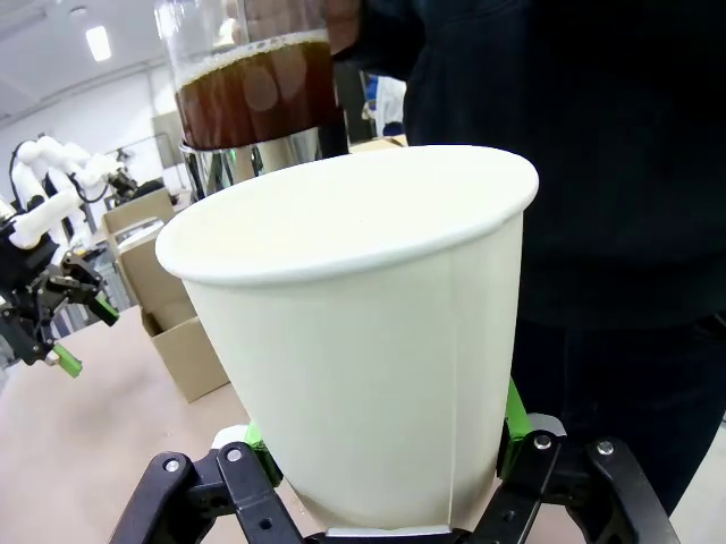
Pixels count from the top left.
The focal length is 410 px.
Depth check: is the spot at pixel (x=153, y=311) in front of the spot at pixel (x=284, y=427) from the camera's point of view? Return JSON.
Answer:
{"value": false}
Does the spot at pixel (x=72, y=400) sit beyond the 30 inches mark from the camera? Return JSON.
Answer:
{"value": false}
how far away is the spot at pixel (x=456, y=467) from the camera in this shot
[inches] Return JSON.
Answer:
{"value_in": 3}
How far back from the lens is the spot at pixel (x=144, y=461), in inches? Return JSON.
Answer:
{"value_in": 14}
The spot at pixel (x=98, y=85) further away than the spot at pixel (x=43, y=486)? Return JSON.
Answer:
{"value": true}
